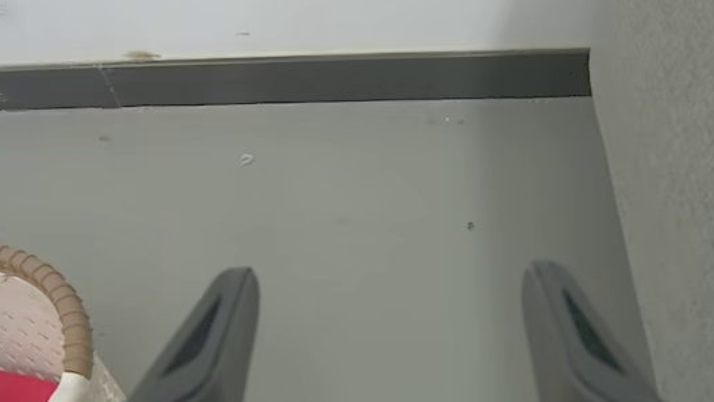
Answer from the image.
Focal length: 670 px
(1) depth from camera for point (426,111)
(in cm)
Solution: 53.9
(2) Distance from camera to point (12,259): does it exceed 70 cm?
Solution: No
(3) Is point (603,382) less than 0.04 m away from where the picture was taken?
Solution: No
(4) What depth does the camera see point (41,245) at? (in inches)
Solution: 19.1
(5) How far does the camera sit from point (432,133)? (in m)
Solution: 0.525
